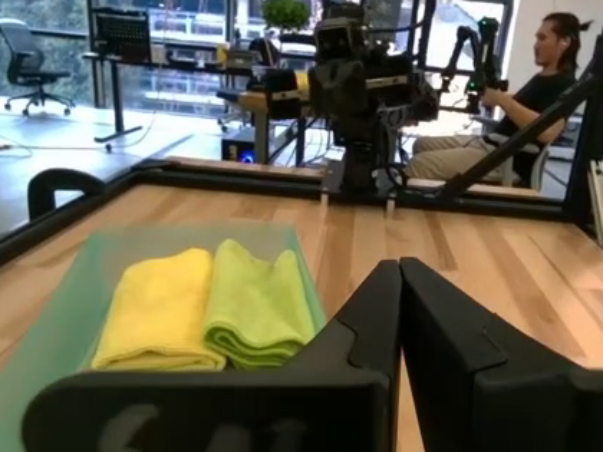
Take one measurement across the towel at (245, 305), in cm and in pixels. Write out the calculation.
True size ≈ 7.3 cm
Endpoints: (209, 299), (311, 317)
Size in pixels = sqrt((311 - 209)^2 + (317 - 299)^2) = 104 px
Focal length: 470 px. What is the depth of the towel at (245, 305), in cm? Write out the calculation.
Distance from the camera = focal length * true size / size in pixels = 470 * 7.3 / 104 = 33.0 cm
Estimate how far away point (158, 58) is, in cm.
394.9
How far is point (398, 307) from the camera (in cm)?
7.8
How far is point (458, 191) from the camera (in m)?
0.774
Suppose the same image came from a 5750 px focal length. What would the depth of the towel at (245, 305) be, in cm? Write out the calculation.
Distance from the camera = focal length * true size / size in pixels = 5750 * 7.3 / 104 = 403.6 cm
